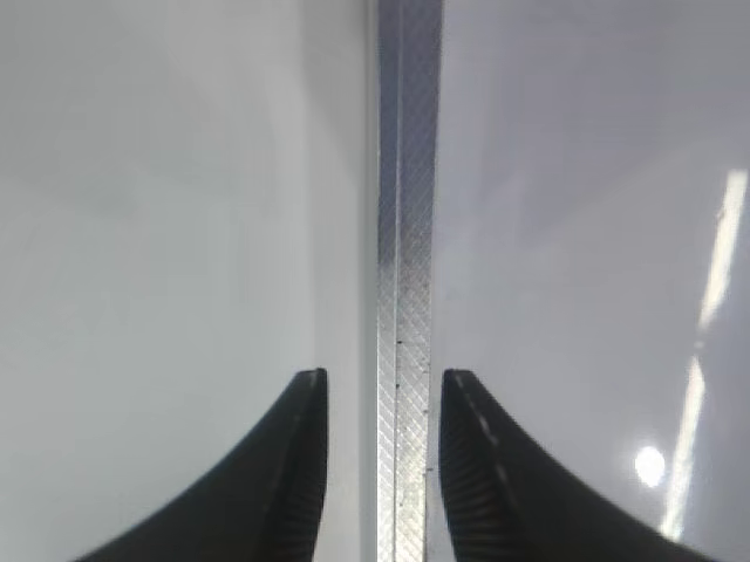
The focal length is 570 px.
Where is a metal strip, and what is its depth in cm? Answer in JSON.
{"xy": [410, 24], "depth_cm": 15.8}
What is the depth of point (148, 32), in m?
0.148
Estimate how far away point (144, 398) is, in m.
0.179
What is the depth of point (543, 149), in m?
0.176
